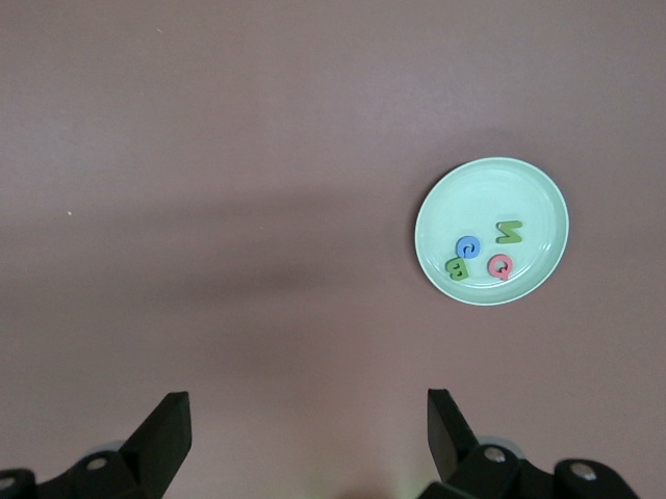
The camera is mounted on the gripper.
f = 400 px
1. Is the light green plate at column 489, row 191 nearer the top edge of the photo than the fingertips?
yes
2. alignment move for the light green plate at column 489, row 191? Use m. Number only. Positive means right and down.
+0.219, -0.095
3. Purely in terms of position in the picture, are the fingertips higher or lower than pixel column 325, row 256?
lower
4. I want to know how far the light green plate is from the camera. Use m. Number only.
0.534
